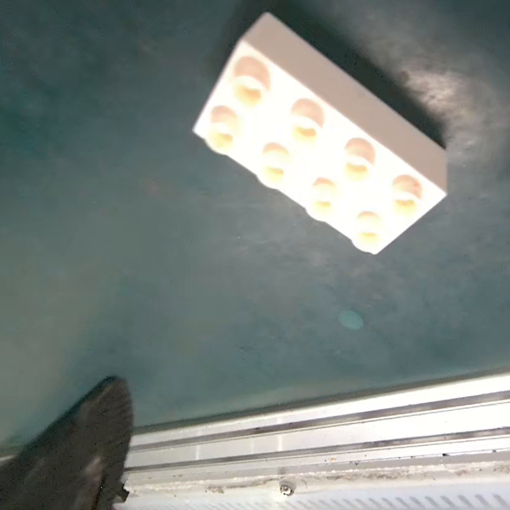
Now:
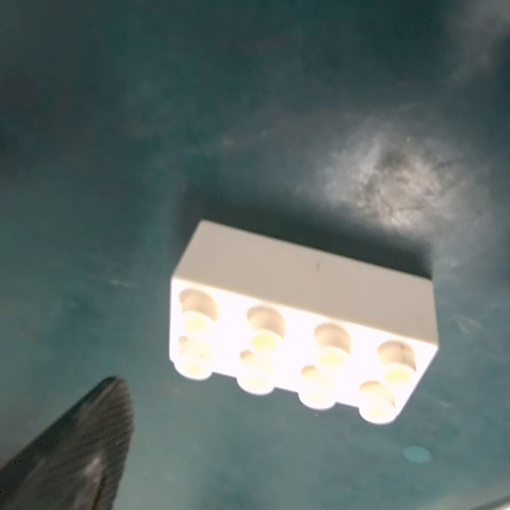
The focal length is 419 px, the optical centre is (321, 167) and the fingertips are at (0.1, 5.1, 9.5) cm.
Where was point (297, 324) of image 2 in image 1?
[332, 132]
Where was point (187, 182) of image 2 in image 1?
out of view
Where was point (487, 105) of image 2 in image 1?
out of view
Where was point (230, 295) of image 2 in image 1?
[287, 78]
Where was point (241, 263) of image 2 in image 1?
[298, 59]
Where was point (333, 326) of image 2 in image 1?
[366, 143]
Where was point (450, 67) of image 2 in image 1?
out of view
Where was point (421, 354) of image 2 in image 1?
[427, 197]
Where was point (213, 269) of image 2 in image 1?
[274, 51]
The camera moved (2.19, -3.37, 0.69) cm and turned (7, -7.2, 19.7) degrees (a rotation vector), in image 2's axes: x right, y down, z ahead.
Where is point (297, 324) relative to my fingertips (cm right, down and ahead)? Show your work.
Same point in image 1: (332, 132)
Lens distortion: small, but non-square pixels can throw off triangulation
Depth by eye ≈ 10.1 cm
Right of the camera ≈ -0.6 cm
Down from the camera ≈ 3.5 cm
Offset = (right, down, depth) − fingertips = (-0.6, 3.5, 10.1) − (0.1, 5.1, 9.5) = (-0.7, -1.6, 0.6) cm
If I closed now, would that point be between the fingertips? maybe
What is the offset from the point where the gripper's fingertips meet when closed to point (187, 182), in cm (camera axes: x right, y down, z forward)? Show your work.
Same point in image 1: out of view, so can't triangulate
Depth by eye ≈ 10.6 cm
Right of the camera = (x − centre x) × depth / focal length = (187 − 321) × 10.6 / 419 = -3.4 cm
Down from the camera = (y − centre y) × depth / focal length = (182 − 167) × 10.6 / 419 = 0.4 cm
Offset = (right, down, depth) − fingertips = (-3.4, 0.4, 10.6) − (0.1, 5.1, 9.5) = (-3.5, -4.7, 1.1) cm
If I closed now, would that point be between the fingertips? no
